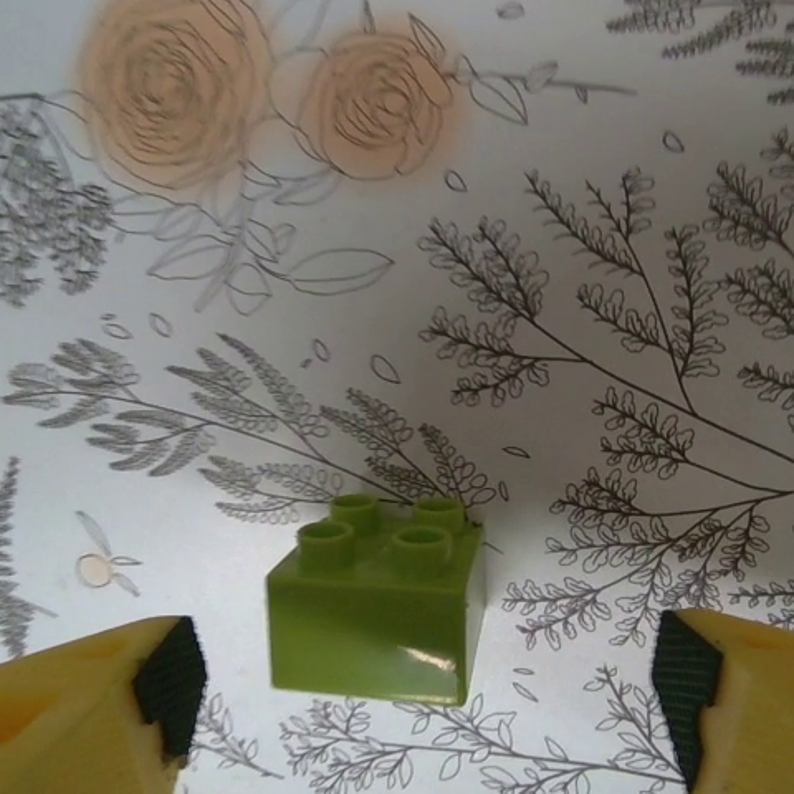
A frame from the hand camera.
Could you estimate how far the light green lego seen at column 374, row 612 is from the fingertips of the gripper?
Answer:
About 1.0 cm.
